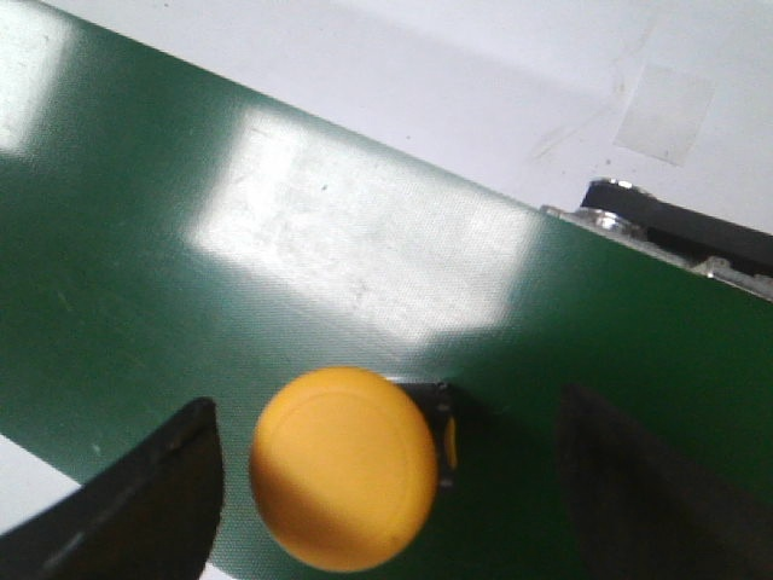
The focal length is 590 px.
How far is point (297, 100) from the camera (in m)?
0.285
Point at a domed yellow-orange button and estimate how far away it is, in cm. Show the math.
Position in the image: (342, 462)
Edges: (250, 469), (436, 469)
Apparent size = 436 − 250 = 186 px
Physical size ≈ 3.3 cm
Distance = focal length × physical size / apparent size = 590 × 3.3 / 186 = 10.5 cm
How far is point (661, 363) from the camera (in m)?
0.178
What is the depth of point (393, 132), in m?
0.276
